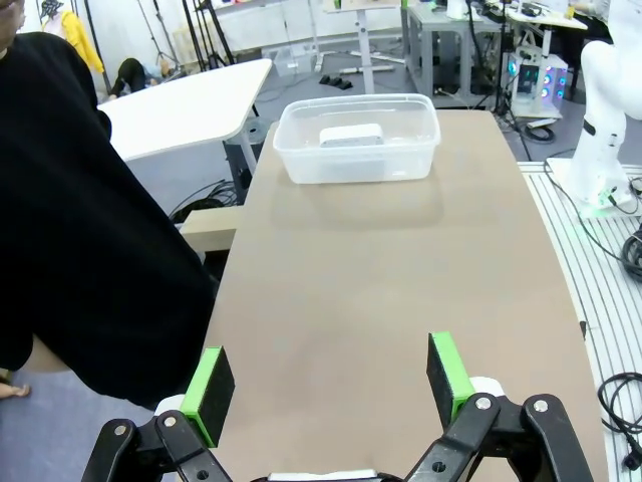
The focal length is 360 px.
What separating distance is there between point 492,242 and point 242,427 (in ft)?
1.645

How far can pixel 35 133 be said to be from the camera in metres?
0.311

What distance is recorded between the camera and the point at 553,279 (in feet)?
1.729

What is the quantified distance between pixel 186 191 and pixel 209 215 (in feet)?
2.250

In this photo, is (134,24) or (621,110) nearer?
(621,110)

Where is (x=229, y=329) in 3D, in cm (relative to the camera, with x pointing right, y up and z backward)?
(-15.1, -13.3, -55.9)

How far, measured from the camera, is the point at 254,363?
0.516 metres

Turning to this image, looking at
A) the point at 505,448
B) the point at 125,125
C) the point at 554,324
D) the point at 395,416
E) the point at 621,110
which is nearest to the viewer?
the point at 505,448

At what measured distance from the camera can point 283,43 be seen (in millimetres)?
3700

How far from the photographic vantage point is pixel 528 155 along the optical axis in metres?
2.071

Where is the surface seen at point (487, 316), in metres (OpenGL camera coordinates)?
(0.246, -0.106, -0.508)

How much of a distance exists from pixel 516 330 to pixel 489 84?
7.672ft

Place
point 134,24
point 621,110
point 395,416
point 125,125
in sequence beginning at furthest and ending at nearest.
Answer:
point 134,24
point 125,125
point 621,110
point 395,416

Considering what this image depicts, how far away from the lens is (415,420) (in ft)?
1.409

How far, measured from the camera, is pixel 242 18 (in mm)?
3430

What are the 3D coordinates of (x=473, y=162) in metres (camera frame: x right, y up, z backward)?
(0.328, 0.184, -0.740)

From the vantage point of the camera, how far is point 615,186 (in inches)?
28.06

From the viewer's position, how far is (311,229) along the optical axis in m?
0.673

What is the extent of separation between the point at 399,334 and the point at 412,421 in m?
0.130

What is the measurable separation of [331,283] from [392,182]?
26.9cm

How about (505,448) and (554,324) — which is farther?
(554,324)

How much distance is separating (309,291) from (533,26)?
265.6 centimetres

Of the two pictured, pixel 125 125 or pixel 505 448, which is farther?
pixel 125 125
